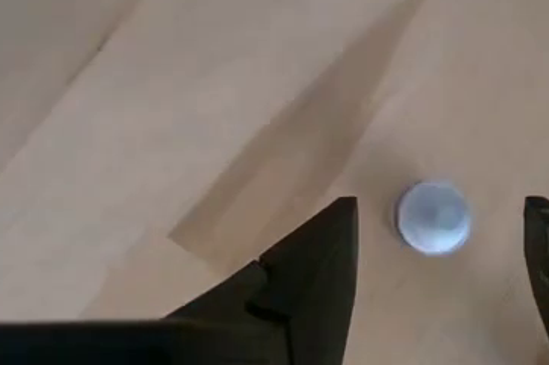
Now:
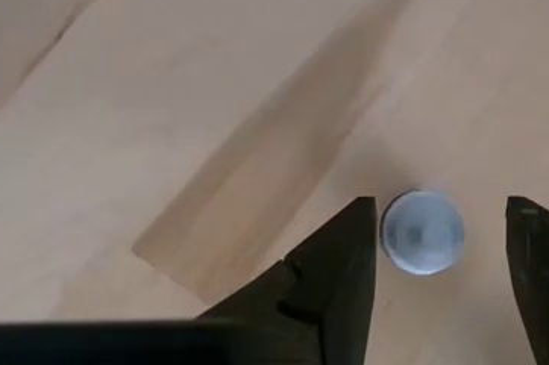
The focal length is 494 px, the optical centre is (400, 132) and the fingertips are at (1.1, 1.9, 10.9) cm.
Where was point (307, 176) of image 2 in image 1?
[326, 169]
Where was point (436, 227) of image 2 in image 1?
[446, 213]
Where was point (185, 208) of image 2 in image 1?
[217, 199]
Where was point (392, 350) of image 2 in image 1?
[397, 328]
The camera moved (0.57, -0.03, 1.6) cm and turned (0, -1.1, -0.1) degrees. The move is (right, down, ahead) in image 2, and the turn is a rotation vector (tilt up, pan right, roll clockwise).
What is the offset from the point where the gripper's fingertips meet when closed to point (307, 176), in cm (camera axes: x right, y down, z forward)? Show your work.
Same point in image 1: (326, 169)
Lens distortion: small
Corrected for the turn = (326, 169) rotated by (0, 1.1, 0.1) degrees = (336, 169)
Disparity in x = 336 - 307 = 29 px
Pixels from centre = 336 - 400 = -64 px
Depth = (focal length * move right - pixels from centre * move ahead) / disparity = (494 * 0.57 - (-64) * 1.6) / 29 = (281.58 - (-102.4)) / 29 = 383.98 / 29 = 13.2 cm
Right of the camera = (x - centre x) * depth / focal length = (307 - 400) * 13.2 / 494 = -2.5 cm
Down from the camera = (y - centre y) * depth / focal length = (176 - 132) * 13.2 / 494 = 1.2 cm
Offset = (right, down, depth) - fingertips = (-2.5, 1.2, 13.2) - (1.1, 1.9, 10.9) = (-3.6, -0.7, 2.3) cm
Between the fingers? no
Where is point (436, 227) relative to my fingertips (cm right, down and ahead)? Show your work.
Same point in image 1: (446, 213)
Lens distortion: small
Corrected for the turn = (446, 213) rotated by (0, 1.1, 0.1) degrees = (455, 213)
Disparity in x = 455 - 436 = 19 px
Pixels from centre = 455 - 400 = 55 px
Depth = (focal length * move right - pixels from centre * move ahead) / disparity = (494 * 0.57 - 55 * 1.6) / 19 = (281.58 - 88) / 19 = 193.58 / 19 = 10.2 cm
Right of the camera = (x - centre x) * depth / focal length = (436 - 400) * 10.2 / 494 = 0.7 cm
Down from the camera = (y - centre y) * depth / focal length = (227 - 132) * 10.2 / 494 = 2.0 cm
Offset = (right, down, depth) - fingertips = (0.7, 2.0, 10.2) - (1.1, 1.9, 10.9) = (-0.4, 0.1, -0.7) cm
Between the fingers? yes
